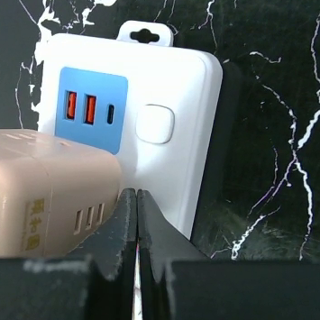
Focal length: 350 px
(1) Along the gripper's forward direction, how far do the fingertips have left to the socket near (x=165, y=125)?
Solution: 0.017 metres
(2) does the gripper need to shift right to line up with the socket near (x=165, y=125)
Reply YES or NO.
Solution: YES
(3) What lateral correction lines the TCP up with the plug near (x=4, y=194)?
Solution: 0.034 metres to the left
